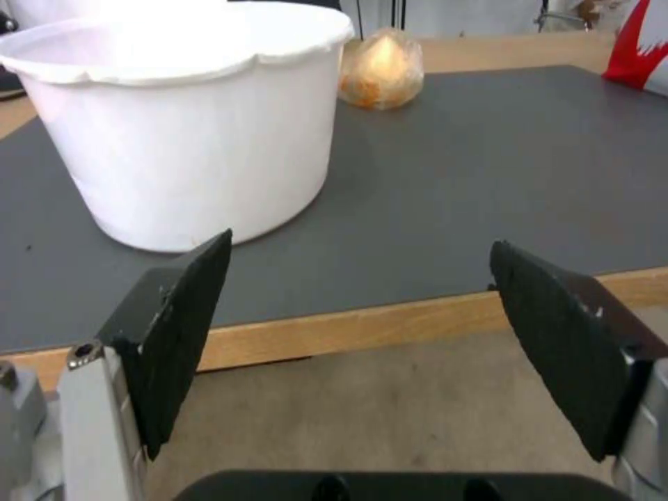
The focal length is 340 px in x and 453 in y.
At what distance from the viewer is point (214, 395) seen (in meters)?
1.09

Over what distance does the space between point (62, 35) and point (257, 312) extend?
0.762 feet

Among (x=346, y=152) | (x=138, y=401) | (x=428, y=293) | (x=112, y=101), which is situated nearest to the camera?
(x=138, y=401)

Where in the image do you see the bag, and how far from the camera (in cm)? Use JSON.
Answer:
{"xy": [643, 46], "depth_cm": 42.6}

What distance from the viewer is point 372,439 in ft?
3.11

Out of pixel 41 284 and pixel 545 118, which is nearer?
pixel 41 284

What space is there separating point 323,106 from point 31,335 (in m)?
0.20

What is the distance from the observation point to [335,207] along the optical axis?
0.27m

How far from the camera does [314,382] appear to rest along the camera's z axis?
1.10m

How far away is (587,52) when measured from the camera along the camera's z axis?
62.7 cm

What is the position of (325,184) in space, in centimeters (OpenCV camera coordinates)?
(-0.7, -4.4, 28.9)

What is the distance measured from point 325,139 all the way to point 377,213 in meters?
0.06

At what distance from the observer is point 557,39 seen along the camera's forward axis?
72.5 centimetres

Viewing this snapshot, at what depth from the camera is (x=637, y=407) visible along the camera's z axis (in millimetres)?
71

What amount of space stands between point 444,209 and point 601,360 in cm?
19.3

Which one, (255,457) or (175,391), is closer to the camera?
(175,391)

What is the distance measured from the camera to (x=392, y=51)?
1.294 feet

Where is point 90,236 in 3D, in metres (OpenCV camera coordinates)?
(-0.174, -0.010, 0.241)
